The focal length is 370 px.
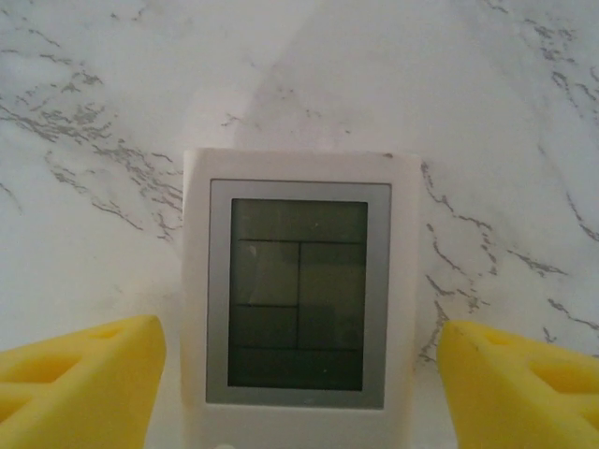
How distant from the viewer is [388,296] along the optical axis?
81mm

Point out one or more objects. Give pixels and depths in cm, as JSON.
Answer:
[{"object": "remote control", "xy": [298, 299], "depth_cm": 8.2}]

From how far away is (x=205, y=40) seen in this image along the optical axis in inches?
3.85

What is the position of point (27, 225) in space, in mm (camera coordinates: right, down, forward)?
(-74, 1, 100)

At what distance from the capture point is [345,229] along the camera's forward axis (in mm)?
81

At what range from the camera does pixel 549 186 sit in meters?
0.10

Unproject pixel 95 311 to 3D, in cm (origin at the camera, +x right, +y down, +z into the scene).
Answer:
(-5.5, 2.4, 9.9)

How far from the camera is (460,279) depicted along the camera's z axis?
9.7 cm

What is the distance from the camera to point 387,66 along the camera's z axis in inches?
3.81

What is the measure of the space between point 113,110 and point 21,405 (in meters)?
0.07

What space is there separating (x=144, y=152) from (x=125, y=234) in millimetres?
23

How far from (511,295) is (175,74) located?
0.11 metres

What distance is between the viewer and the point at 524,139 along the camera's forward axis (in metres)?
0.10

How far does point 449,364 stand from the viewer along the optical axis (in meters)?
0.09

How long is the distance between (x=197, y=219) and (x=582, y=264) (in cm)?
10.0
